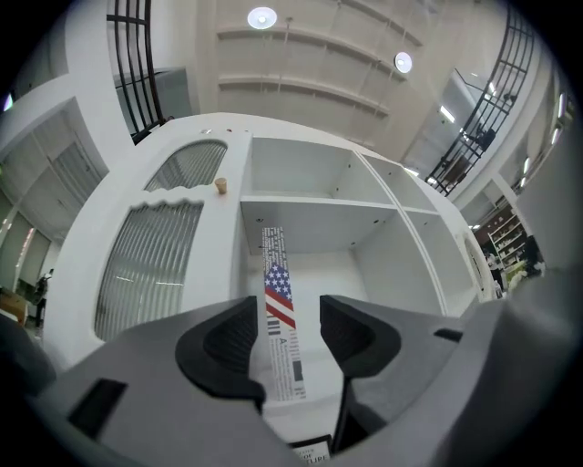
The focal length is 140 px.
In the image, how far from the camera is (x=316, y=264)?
0.46 meters

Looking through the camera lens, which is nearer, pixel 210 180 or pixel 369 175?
pixel 210 180

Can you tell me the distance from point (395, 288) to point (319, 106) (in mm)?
4966

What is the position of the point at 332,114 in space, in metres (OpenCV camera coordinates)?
(1.287, -3.712, 3.458)

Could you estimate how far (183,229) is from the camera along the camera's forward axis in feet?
0.60

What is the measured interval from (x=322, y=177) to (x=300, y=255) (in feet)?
1.21

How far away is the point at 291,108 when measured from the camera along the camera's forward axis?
10.782 feet

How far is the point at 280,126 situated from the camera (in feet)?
4.11

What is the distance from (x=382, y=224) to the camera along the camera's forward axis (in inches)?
14.73

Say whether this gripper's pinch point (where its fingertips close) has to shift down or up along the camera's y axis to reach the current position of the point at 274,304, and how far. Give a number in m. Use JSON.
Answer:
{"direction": "down", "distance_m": 0.044}

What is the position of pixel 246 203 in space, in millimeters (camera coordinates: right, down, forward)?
(-86, -53, 249)

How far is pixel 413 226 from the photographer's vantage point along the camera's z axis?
11.56 inches

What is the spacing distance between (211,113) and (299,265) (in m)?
2.43

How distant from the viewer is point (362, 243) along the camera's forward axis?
18.28 inches

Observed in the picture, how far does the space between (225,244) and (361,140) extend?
19.330 feet

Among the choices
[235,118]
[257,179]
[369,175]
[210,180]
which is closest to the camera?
[210,180]

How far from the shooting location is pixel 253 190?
59.2 cm

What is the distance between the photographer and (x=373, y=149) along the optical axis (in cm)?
446.4

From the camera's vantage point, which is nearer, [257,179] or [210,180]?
[210,180]

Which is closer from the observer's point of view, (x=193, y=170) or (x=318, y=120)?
(x=193, y=170)

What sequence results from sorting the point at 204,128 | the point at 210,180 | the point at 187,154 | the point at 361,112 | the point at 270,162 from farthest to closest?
the point at 361,112 > the point at 204,128 > the point at 270,162 > the point at 187,154 > the point at 210,180

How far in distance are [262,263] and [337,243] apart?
25.4 centimetres

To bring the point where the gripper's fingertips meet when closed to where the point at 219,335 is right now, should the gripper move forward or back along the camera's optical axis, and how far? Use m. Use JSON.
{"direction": "back", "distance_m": 0.056}

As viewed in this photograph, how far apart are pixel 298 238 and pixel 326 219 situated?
102 mm

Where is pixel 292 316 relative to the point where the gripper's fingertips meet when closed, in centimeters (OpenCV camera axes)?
(-0.7, 6.0, 5.6)

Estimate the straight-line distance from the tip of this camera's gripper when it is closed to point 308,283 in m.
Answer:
0.33

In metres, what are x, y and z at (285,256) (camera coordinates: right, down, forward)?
(-0.010, 0.039, 0.212)
